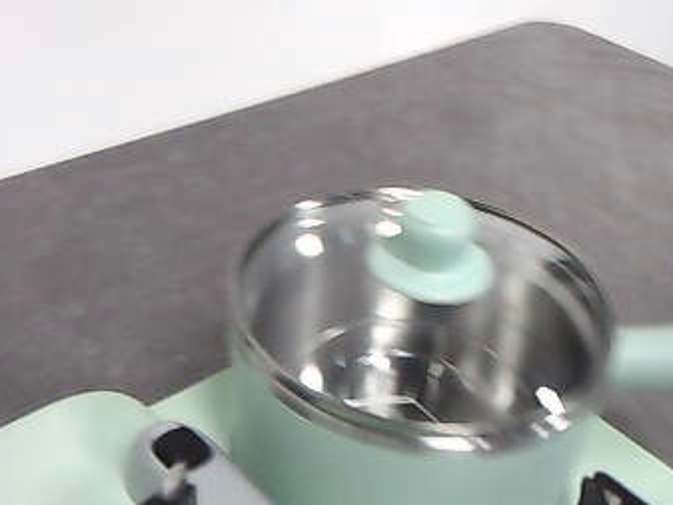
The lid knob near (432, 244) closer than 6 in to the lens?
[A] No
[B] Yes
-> [A]
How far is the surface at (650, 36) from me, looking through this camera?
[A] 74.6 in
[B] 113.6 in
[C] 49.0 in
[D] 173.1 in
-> [C]
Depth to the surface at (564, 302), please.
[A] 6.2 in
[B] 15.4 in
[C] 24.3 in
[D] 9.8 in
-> [B]
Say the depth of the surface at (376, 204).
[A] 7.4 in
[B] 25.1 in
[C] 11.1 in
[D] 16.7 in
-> [D]
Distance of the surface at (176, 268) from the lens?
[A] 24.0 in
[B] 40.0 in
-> [A]
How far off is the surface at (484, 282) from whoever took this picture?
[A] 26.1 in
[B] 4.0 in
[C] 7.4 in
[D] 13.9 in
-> [D]
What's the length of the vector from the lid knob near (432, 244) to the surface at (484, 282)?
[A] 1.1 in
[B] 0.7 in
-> [A]
